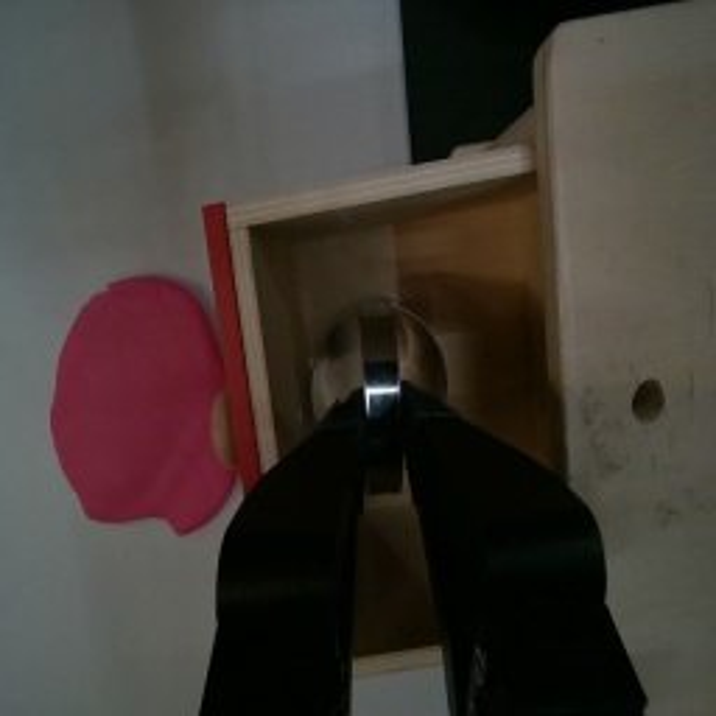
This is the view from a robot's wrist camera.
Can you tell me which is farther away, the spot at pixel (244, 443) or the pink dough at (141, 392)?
The pink dough at (141, 392)
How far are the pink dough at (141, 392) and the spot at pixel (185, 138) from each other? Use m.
Roughly 0.088 meters
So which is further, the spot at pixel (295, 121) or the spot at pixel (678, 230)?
The spot at pixel (295, 121)
